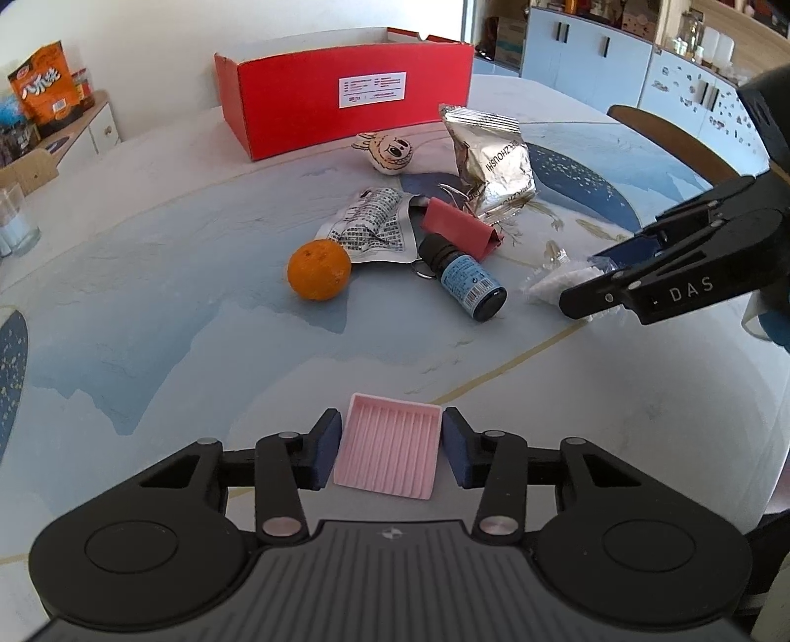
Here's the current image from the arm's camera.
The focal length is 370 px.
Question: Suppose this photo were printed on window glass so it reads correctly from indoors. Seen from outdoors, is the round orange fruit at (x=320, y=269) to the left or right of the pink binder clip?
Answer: Right

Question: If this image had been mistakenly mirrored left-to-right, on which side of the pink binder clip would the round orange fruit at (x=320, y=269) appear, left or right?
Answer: Right

